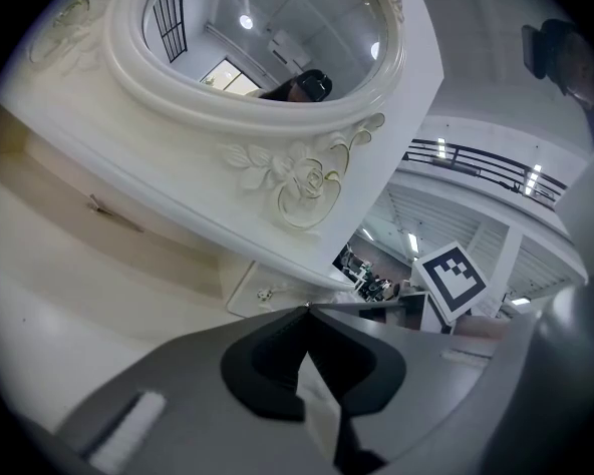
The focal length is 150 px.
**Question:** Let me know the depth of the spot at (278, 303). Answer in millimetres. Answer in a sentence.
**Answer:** The range from the camera to the spot at (278, 303) is 167 mm.

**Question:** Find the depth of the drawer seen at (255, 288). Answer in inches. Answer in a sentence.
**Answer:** The depth of the drawer seen at (255, 288) is 5.9 in.

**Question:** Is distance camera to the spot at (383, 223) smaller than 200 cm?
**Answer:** No.

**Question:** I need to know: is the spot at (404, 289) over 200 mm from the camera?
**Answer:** No.

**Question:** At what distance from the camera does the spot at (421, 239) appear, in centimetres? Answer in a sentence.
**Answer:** The z-distance from the camera to the spot at (421, 239) is 339.4 cm.

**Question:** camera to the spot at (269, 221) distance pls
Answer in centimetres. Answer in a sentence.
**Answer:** Looking through the camera, the spot at (269, 221) is about 25.2 cm away.

